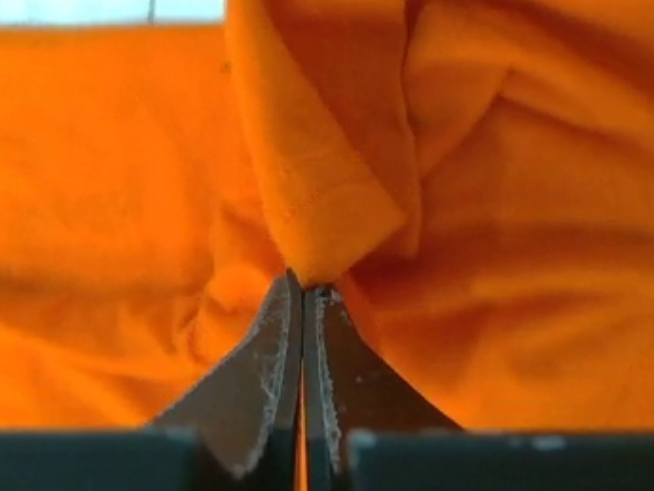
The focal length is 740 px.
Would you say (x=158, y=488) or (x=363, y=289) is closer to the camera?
(x=158, y=488)

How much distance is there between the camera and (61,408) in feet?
0.87

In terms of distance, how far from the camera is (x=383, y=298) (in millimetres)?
193

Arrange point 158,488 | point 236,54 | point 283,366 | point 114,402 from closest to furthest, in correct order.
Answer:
point 158,488 → point 283,366 → point 236,54 → point 114,402

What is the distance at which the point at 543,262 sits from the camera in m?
0.18

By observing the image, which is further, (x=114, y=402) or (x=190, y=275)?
(x=114, y=402)

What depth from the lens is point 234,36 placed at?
0.544ft

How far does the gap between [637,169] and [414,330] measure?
0.07 meters

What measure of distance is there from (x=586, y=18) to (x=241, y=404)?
127 millimetres

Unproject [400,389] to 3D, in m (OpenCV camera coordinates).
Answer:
(0.009, 0.017, 0.092)

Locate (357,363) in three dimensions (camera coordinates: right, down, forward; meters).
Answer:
(0.004, 0.016, 0.100)

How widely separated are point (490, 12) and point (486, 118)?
26 mm

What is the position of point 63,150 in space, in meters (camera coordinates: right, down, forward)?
(-0.087, -0.031, 0.242)

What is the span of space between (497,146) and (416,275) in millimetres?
39

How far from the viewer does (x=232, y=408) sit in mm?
86

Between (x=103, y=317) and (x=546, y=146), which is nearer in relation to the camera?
(x=546, y=146)

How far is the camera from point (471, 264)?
0.19 meters

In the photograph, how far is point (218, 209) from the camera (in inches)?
8.49

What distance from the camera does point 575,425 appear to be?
188mm

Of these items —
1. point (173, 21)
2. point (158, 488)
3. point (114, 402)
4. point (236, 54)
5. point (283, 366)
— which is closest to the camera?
point (158, 488)

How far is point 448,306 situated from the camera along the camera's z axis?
18.9cm

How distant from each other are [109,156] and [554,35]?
14.1 centimetres
